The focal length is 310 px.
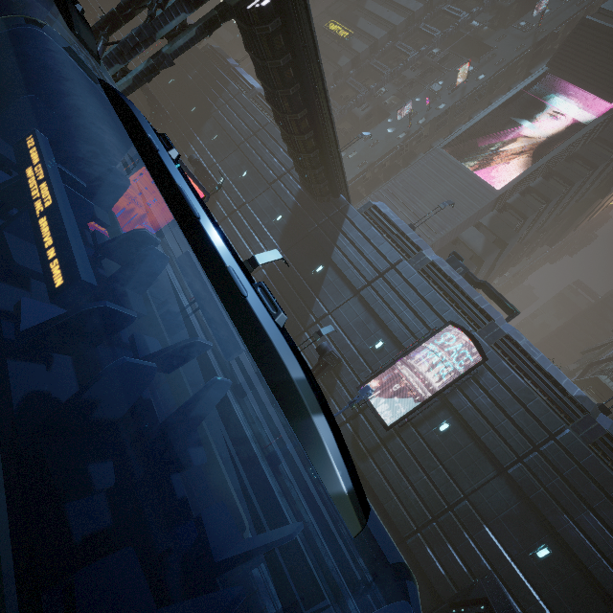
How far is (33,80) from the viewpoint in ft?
15.0

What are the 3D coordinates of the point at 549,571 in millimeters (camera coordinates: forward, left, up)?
(13445, -10651, -11618)

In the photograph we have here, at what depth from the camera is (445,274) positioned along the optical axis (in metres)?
19.1

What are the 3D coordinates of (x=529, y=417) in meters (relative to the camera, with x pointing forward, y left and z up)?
(15.25, -11.08, -5.50)

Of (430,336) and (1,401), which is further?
(430,336)

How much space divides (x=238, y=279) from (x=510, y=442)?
17777mm

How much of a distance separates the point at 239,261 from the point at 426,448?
16.6 m

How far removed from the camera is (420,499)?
15531mm

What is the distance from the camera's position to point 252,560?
7082 mm

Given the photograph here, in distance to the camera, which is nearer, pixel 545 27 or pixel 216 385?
pixel 216 385

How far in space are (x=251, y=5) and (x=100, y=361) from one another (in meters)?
15.1

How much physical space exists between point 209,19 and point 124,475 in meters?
15.2

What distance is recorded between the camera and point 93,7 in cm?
4566

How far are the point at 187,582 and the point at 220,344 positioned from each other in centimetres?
235

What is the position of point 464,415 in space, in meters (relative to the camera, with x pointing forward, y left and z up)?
(16.02, -8.23, -5.68)

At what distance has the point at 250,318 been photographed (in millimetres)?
2521

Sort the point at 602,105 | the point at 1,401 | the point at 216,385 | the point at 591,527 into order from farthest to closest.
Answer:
1. the point at 602,105
2. the point at 591,527
3. the point at 1,401
4. the point at 216,385

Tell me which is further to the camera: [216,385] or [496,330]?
[496,330]

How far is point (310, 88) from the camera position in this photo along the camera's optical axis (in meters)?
15.0

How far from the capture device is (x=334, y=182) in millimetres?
21062

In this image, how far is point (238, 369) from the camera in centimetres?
1719

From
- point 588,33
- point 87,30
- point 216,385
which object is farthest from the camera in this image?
point 588,33

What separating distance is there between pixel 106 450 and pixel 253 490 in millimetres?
9956
